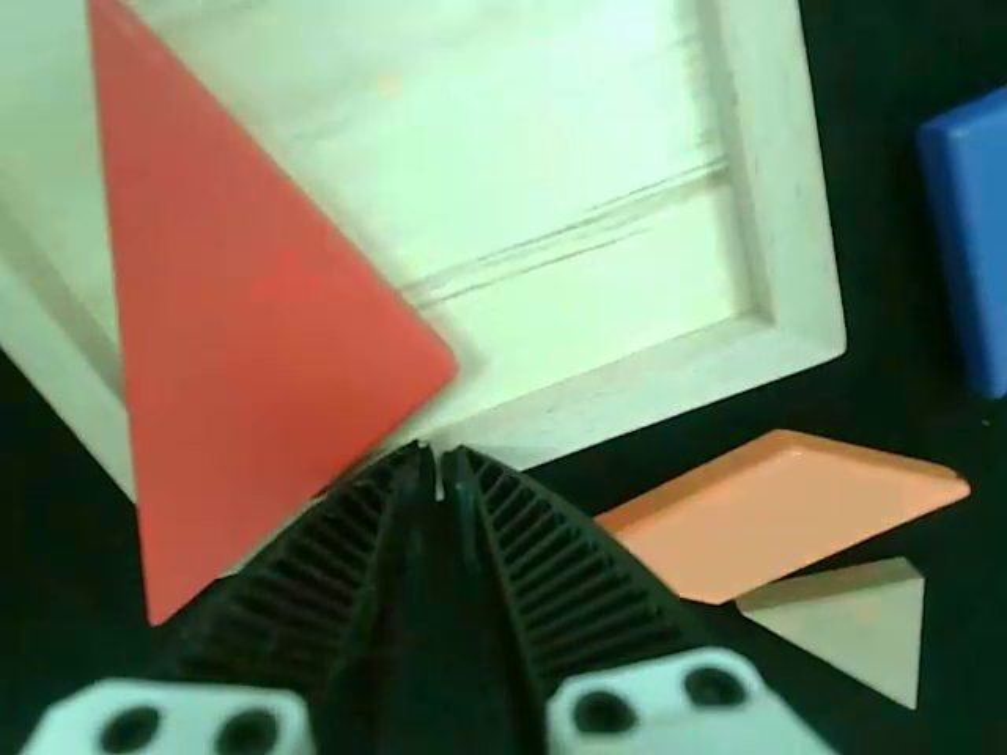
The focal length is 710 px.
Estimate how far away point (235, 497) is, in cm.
12.4
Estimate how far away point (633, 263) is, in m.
0.114
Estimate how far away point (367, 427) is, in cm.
11.9
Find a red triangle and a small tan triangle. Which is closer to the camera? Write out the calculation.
Red triangle: pixel (236, 329), depth ≈ 11.1 cm
Small tan triangle: pixel (848, 622), depth ≈ 14.3 cm
Comparison: 11.1 < 14.3
Answer: red triangle
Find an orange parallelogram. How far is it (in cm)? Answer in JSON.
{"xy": [773, 500], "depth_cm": 12.6}
